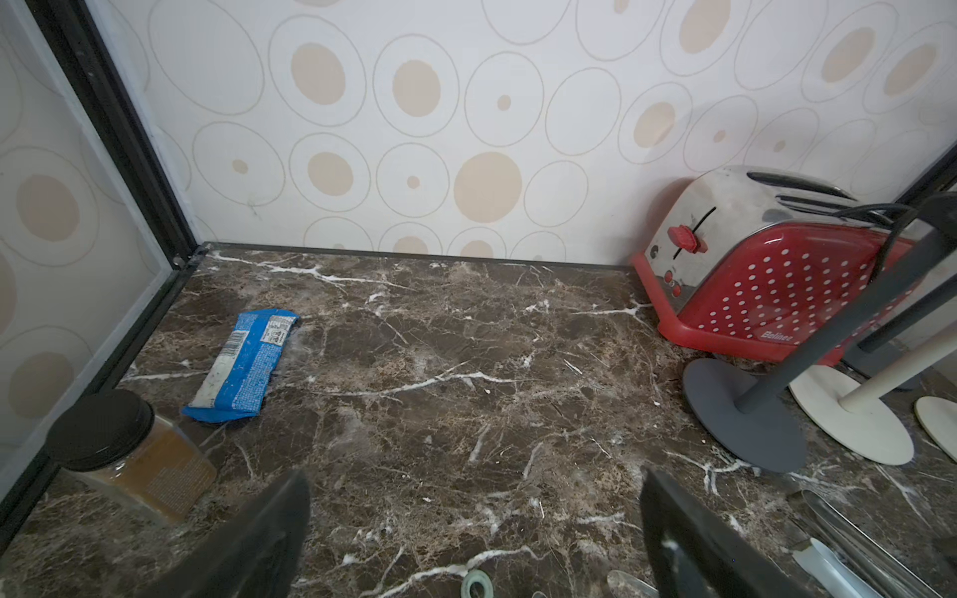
If this photo were flipped top to bottom, which half would the spice jar appear in, left or right?
A. right B. left
B
Would a stick that only spans the distance from the camera to the blue wrapper be long enough to touch the spice jar from the camera?
A. no B. yes
B
If they were matching objects, which would take up fewer pixels in this wrist-camera shot, the spice jar or the blue wrapper?
A. the blue wrapper B. the spice jar
A
